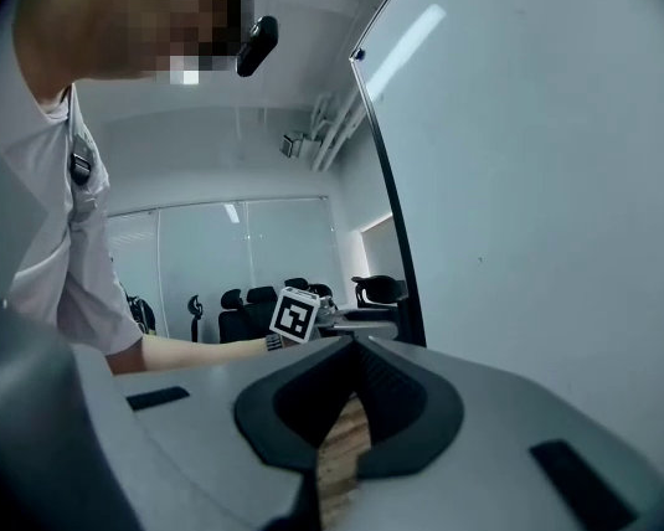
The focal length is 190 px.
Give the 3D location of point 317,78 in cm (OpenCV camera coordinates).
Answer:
(-24.6, -230.5, 169.8)

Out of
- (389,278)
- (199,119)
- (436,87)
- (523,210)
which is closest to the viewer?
(523,210)

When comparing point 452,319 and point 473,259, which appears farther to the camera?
point 452,319

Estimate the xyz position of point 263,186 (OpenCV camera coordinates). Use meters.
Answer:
(-0.939, -1.047, 2.349)

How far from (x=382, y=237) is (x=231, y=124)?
2747 mm

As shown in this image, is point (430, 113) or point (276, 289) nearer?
point (430, 113)

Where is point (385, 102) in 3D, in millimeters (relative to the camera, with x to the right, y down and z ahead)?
(87, -282, 247)

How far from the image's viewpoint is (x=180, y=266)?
1975 millimetres

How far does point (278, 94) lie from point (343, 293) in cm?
286.7

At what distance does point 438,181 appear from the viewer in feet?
0.662

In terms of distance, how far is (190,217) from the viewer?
6.695ft

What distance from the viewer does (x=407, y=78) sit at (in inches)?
7.48

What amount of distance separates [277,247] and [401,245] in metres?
2.238

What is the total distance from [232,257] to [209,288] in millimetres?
468

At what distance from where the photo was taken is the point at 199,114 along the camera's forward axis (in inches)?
77.10

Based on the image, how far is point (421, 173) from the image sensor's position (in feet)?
0.734

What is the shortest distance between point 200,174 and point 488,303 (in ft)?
9.813

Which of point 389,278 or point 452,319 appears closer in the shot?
point 452,319

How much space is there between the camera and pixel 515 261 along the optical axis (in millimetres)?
136

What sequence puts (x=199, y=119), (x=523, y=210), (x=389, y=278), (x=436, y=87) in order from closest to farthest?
(x=523, y=210)
(x=436, y=87)
(x=389, y=278)
(x=199, y=119)

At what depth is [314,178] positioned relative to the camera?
8.439 ft

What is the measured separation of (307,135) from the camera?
2236mm

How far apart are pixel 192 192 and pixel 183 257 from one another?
829 mm
